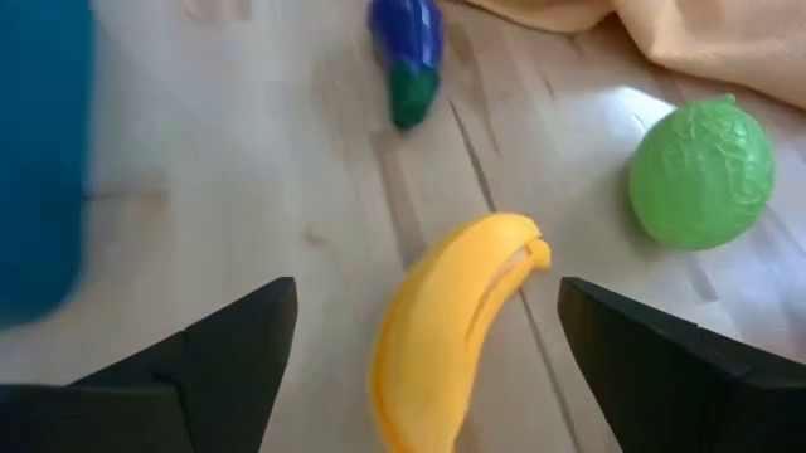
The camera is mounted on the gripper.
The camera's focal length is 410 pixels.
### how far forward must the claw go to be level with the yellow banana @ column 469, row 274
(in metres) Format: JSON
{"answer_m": 0.022}

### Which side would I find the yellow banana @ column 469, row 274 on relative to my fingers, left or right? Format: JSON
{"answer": "right"}

